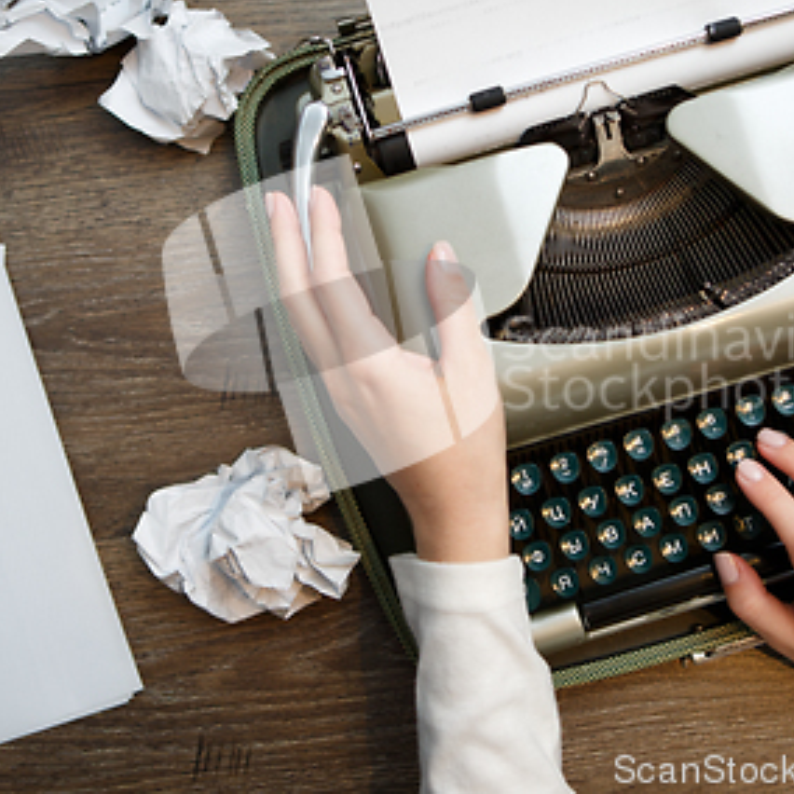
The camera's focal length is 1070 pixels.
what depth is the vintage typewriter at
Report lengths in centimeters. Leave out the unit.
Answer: 48.8
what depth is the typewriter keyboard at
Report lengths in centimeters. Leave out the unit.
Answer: 50.8
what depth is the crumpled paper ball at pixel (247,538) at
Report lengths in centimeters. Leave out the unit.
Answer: 52.3
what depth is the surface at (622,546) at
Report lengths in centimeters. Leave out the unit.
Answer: 52.8
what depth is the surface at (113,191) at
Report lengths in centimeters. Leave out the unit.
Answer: 56.7
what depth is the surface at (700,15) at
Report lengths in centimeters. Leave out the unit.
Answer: 45.8
